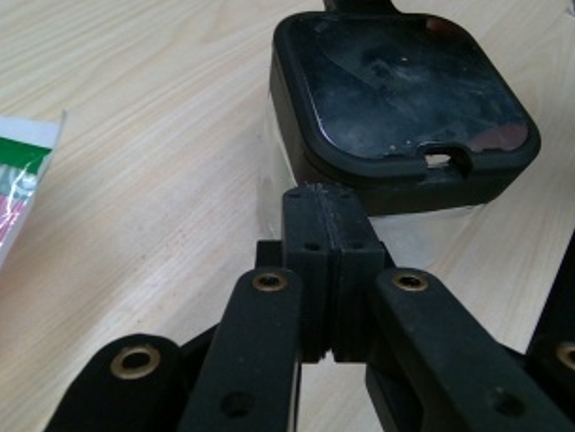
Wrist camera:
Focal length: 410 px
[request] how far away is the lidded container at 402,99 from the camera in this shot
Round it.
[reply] The lidded container at 402,99 sits 12 centimeters from the camera.
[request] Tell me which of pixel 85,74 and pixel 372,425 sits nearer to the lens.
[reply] Comparing pixel 85,74 and pixel 372,425, the smaller distance from the camera belongs to pixel 372,425.
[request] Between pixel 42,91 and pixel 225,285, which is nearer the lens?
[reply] For pixel 225,285 versus pixel 42,91, closer to the camera is pixel 225,285.
